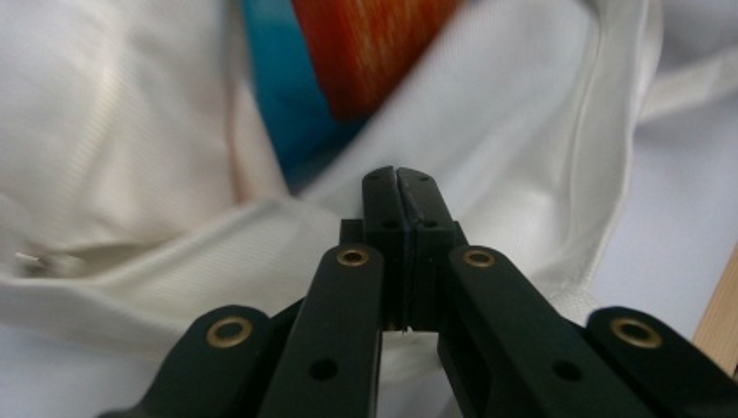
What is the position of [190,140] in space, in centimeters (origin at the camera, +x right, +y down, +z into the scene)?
(-6.7, -2.6, 14.1)

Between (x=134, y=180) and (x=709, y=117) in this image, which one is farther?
(x=709, y=117)

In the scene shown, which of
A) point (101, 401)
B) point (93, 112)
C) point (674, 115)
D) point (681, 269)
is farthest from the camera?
point (674, 115)

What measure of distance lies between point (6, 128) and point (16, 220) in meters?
0.035

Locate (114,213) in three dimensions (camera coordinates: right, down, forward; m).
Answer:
(-0.082, 0.001, 0.121)

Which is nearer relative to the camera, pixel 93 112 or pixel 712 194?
pixel 93 112

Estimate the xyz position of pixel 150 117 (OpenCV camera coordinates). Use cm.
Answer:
(-8.1, -3.4, 13.9)

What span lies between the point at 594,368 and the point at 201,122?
0.471ft

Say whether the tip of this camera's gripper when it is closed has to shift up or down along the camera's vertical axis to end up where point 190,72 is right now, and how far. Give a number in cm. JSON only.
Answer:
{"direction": "up", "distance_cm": 4.7}

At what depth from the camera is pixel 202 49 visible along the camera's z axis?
0.141 m

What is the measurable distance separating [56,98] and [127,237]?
59mm

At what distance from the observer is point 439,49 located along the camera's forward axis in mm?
135

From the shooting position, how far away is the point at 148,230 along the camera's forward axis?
12.5cm

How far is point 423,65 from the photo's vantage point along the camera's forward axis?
0.439 ft

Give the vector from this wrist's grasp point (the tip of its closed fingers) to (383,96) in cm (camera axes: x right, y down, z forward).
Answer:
(0.0, -3.4, 2.3)

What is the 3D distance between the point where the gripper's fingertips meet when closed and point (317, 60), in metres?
0.051

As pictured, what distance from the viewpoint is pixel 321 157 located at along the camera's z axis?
15.3cm

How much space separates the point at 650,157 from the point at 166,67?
9.37 inches

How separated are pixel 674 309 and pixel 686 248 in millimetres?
35

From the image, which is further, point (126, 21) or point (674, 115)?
point (674, 115)

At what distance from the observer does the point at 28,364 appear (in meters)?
0.109

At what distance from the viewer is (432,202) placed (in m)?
0.093

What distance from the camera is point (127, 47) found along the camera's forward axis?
0.451 feet

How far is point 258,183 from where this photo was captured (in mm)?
135

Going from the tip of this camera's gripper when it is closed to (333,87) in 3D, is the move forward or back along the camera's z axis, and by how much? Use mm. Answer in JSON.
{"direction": "forward", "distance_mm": 25}

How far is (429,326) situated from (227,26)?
0.129 m

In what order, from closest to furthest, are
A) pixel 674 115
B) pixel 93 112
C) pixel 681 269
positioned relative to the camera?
pixel 93 112, pixel 681 269, pixel 674 115
